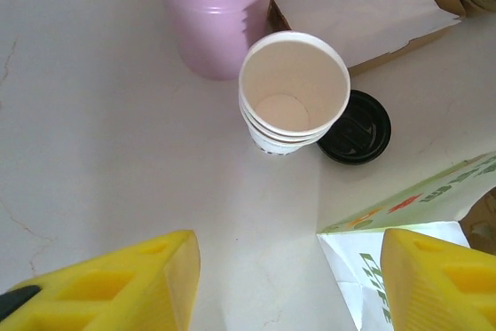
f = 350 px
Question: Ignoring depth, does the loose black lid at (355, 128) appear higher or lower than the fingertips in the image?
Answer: Higher.

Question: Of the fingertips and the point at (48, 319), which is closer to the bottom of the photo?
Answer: The point at (48, 319).

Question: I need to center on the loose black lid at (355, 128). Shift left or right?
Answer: Right.

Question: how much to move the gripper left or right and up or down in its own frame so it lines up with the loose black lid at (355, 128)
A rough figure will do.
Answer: 8 centimetres to the right and 12 centimetres down.

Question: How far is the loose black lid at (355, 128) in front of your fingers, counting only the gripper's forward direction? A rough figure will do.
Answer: 30 centimetres.

